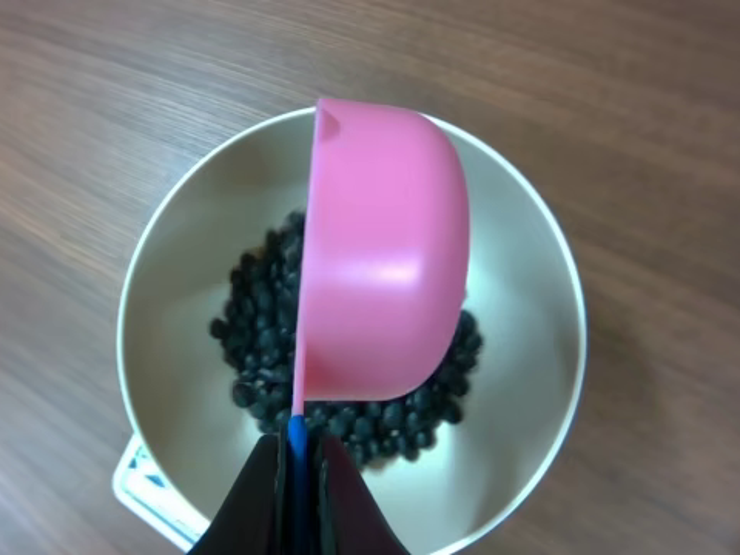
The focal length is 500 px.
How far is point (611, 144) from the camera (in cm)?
26.5
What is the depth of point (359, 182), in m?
0.091
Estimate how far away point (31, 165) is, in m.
0.358
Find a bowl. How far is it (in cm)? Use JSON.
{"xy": [449, 494], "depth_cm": 18.4}
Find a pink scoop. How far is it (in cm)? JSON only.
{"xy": [387, 239], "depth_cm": 8.8}
